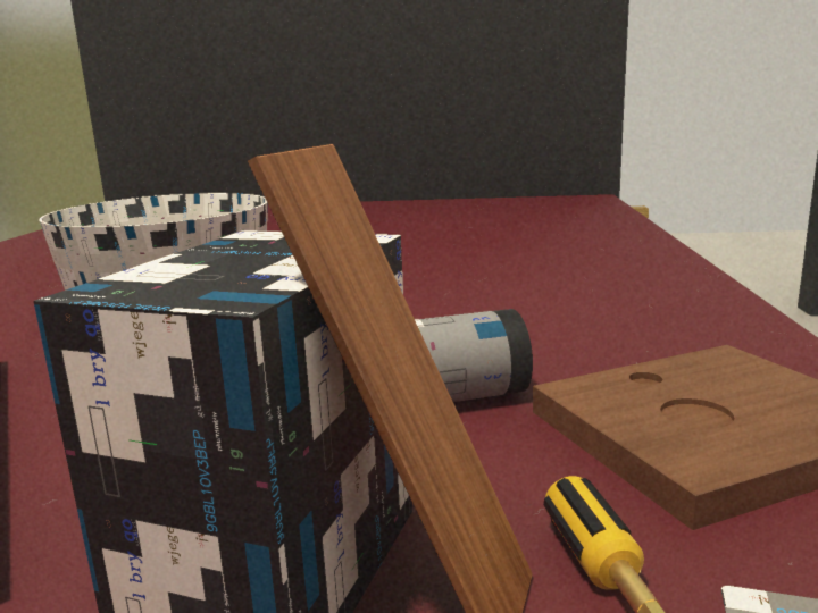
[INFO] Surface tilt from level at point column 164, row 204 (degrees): 83
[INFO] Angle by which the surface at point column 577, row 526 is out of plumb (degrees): 37
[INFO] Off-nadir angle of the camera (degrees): 73
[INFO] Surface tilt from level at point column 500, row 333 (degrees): 42
